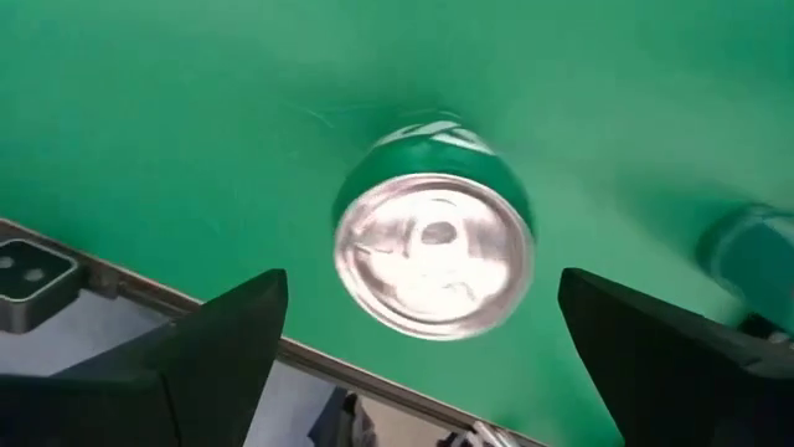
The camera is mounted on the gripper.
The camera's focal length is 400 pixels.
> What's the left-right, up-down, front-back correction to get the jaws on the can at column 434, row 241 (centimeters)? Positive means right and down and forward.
(0.1, -1.0, 1.0)
